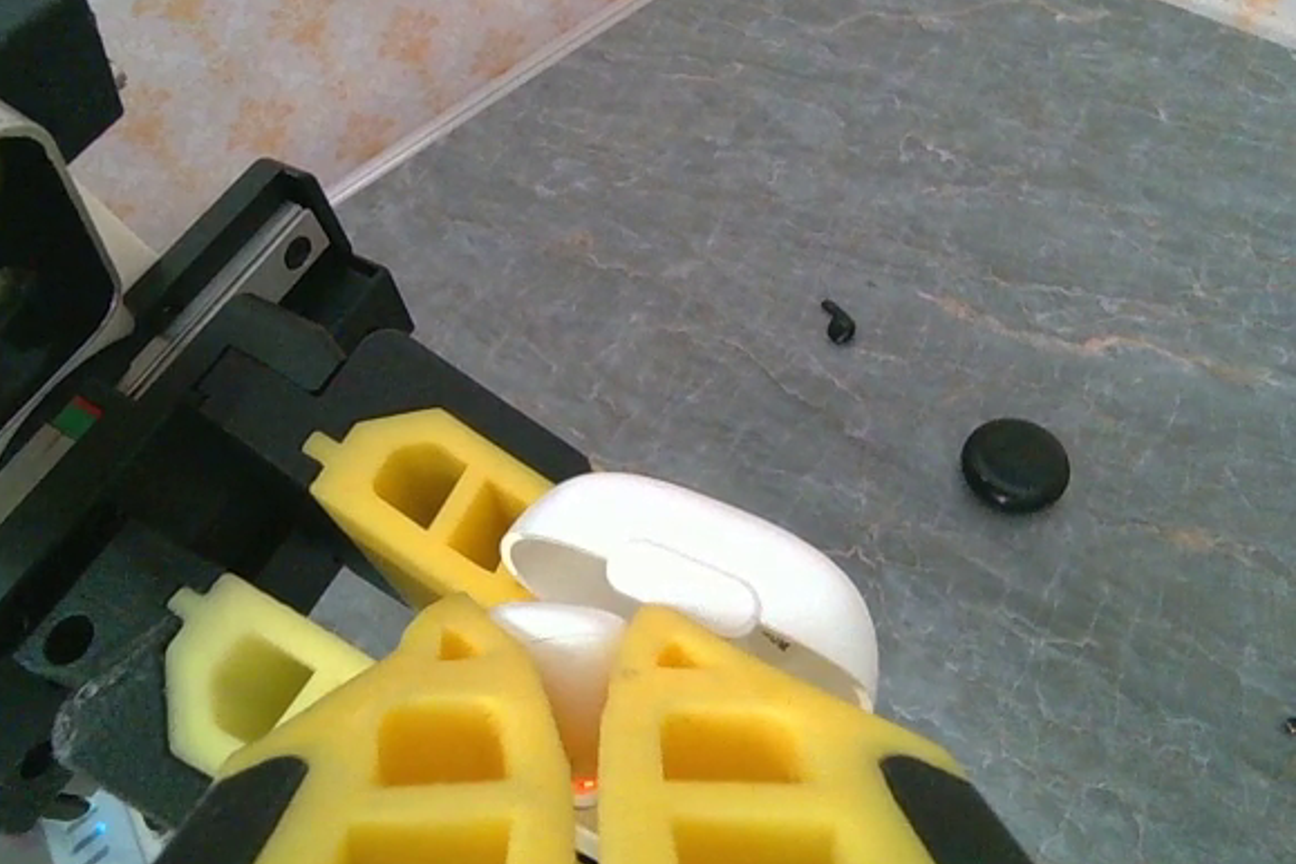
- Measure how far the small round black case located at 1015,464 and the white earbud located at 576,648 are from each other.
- 40 cm.
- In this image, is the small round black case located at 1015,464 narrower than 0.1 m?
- Yes.
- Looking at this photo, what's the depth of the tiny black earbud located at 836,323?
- 51 cm.
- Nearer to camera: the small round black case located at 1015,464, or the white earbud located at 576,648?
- The white earbud.
